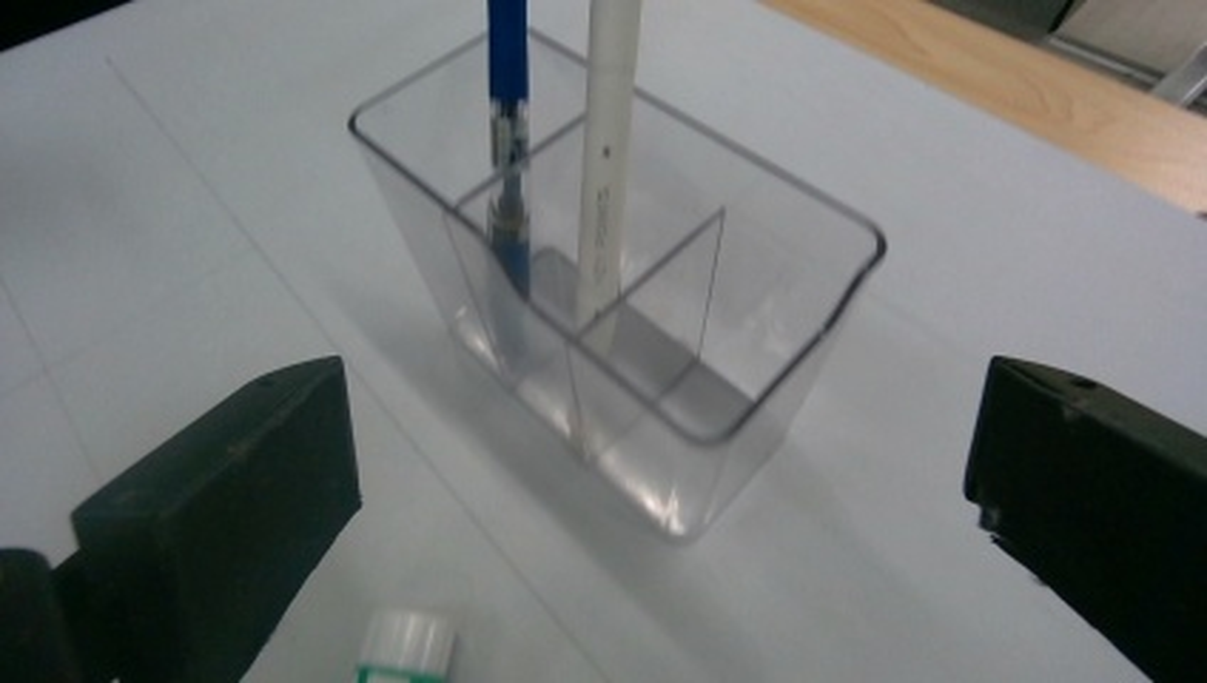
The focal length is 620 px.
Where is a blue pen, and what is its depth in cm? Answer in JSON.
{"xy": [508, 214], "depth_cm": 17.2}
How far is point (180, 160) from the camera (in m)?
0.309
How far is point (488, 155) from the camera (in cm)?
20.3
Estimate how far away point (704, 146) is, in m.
0.157
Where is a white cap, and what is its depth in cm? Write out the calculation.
Location: (408, 638)
Endpoints: (369, 637), (451, 647)
Size in pixels = sqrt((451 - 369)^2 + (647 - 637)^2) = 83 px
Actual size ≈ 2.2 cm
Distance = focal length * actual size / size in pixels = 620 * 2.2 / 83 = 16.4 cm
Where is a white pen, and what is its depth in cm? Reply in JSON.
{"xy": [602, 64], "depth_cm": 15.6}
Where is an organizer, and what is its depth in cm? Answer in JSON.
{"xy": [667, 385], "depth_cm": 22.8}
